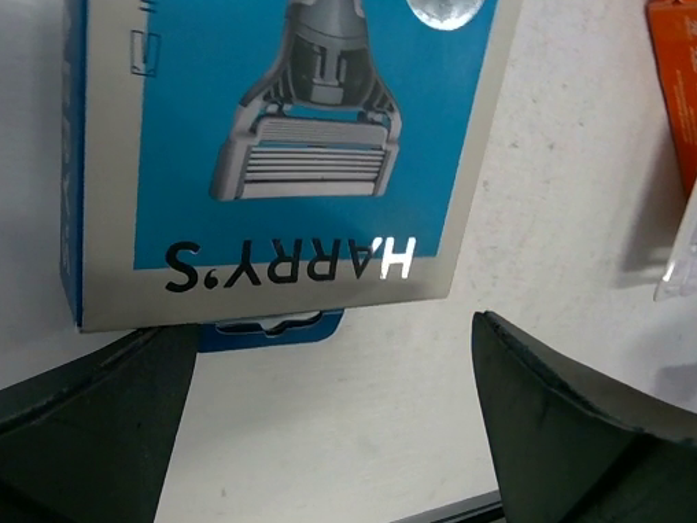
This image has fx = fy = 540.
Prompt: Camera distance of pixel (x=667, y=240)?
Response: 319 millimetres

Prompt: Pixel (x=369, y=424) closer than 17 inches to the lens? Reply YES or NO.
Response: YES

